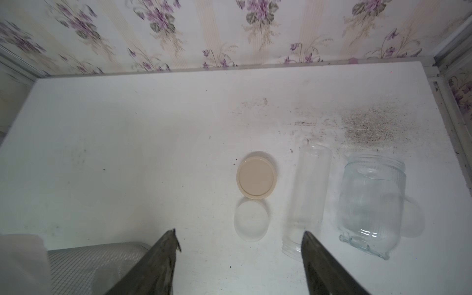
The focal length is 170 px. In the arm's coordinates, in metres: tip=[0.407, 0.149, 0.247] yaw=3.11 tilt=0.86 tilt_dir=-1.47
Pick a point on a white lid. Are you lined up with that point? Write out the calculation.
White lid: pixel (251, 220)
Spot straight below the gripper: (256, 226)
Offset right in the picture ~ -0.009 m
Offset up in the picture ~ 0.009 m
Picture right, in the arm's axes = (cos(yaw), sin(yaw)) = (cos(3.11), sin(3.11)) = (-1.000, 0.032)
Picture up, in the arm's axes = (-sin(yaw), cos(yaw)) = (-0.032, -1.000)
Move = offset right * picture right + offset up * picture up = -0.009 * (-1.000, 0.032) + 0.009 * (-0.032, -1.000) = (0.009, -0.009) m
Goal = tip + move = (0.407, 0.149) + (0.009, -0.009) = (0.416, 0.140) m
Length of the move = sqrt(0.009**2 + (-0.009)**2) = 0.013 m
Lined up (within 0.02 m)? 0.013 < 0.02, so yes
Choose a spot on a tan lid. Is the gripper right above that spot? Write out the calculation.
Tan lid: pixel (256, 177)
Spot straight below the gripper: (256, 226)
Offset right in the picture ~ 0.002 m
Offset up in the picture ~ 0.084 m
Picture right, in the arm's axes = (cos(yaw), sin(yaw)) = (cos(3.11), sin(3.11)) = (-1.000, 0.032)
Picture up, in the arm's axes = (-sin(yaw), cos(yaw)) = (-0.032, -1.000)
Move = offset right * picture right + offset up * picture up = 0.002 * (-1.000, 0.032) + 0.084 * (-0.032, -1.000) = (-0.005, -0.084) m
Goal = tip + move = (0.407, 0.149) + (-0.005, -0.084) = (0.402, 0.065) m
Length of the move = sqrt((-0.005)**2 + (-0.084)**2) = 0.084 m
Lined up (within 0.02 m)? 0.084 >= 0.02, so no
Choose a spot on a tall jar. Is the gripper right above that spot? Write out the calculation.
Tall jar: pixel (310, 199)
Spot straight below the gripper: (256, 226)
Offset right in the picture ~ 0.104 m
Offset up in the picture ~ 0.045 m
Picture right, in the arm's axes = (cos(yaw), sin(yaw)) = (cos(3.11), sin(3.11)) = (-1.000, 0.032)
Picture up, in the arm's axes = (-sin(yaw), cos(yaw)) = (-0.032, -1.000)
Move = offset right * picture right + offset up * picture up = 0.104 * (-1.000, 0.032) + 0.045 * (-0.032, -1.000) = (-0.105, -0.042) m
Goal = tip + move = (0.407, 0.149) + (-0.105, -0.042) = (0.302, 0.107) m
Length of the move = sqrt((-0.105)**2 + (-0.042)**2) = 0.113 m
Lined up (within 0.02 m)? 0.113 >= 0.02, so no
